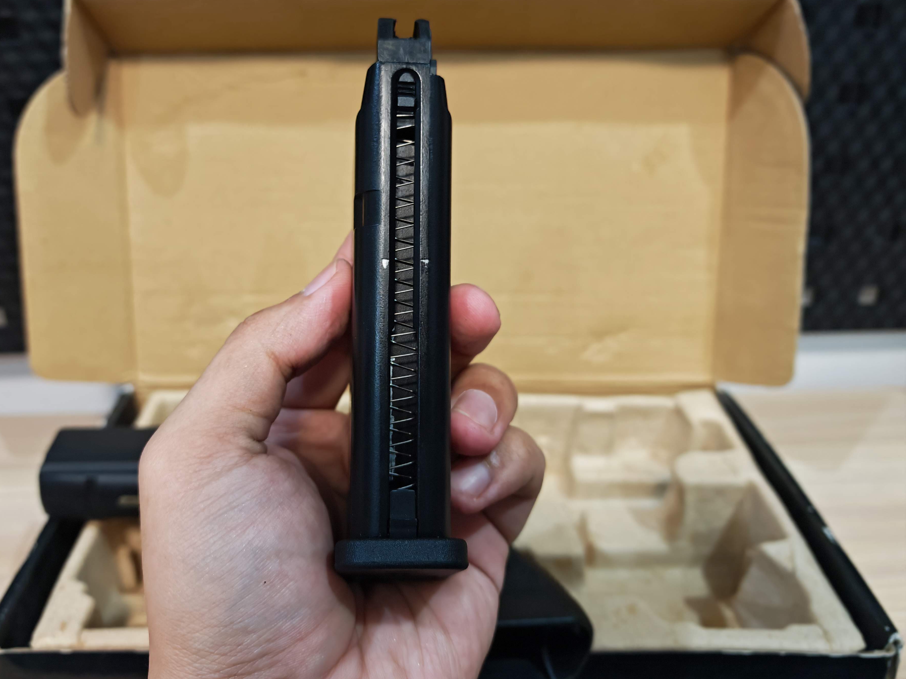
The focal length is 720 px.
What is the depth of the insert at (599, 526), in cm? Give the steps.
Edges: (29, 645), (867, 645)
Real span ≈ 37.1 cm
Span in the image = 867 − 29 = 838 px
Depth = focal length × real span / span in the image = 720 × 37.1 / 838 = 31.9 cm
